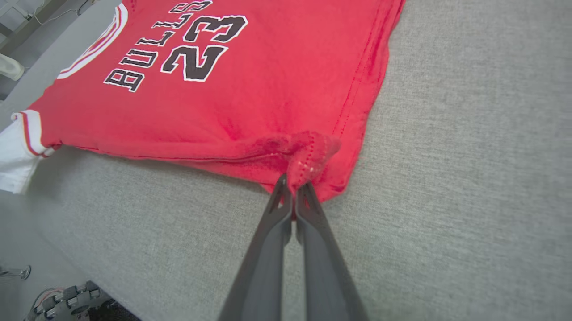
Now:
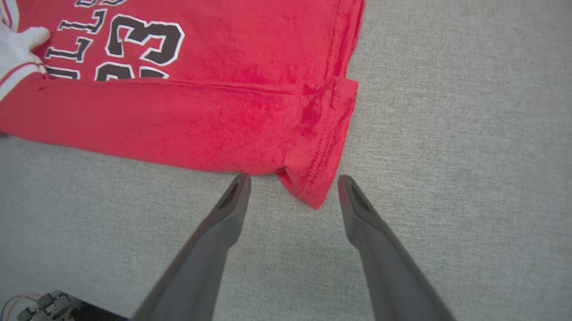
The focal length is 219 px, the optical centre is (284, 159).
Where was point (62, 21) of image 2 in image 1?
[156, 22]
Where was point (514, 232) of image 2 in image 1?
out of view
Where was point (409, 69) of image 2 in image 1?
[462, 69]
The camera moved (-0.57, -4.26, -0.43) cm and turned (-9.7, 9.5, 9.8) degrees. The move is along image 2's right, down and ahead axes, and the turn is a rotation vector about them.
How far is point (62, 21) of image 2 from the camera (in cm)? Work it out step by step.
Match in image 1: (156, 22)
Lens distortion: too large to triangulate
Estimated depth ≈ 21.7 cm
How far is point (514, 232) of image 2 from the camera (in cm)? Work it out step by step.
Match in image 1: out of view, so can't triangulate
Estimated depth ≈ 13.5 cm
